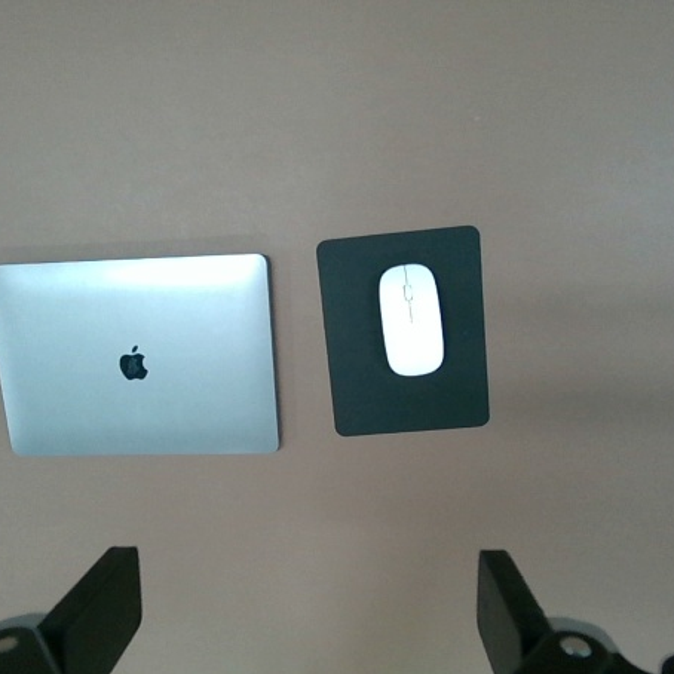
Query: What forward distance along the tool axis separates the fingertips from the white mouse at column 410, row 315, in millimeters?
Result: 418 millimeters
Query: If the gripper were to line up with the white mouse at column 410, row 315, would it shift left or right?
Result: right
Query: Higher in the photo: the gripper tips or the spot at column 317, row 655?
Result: the gripper tips
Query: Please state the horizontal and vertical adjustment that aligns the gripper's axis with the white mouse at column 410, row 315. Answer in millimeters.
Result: right by 75 millimeters and up by 73 millimeters
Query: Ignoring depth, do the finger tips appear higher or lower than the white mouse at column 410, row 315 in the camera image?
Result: lower
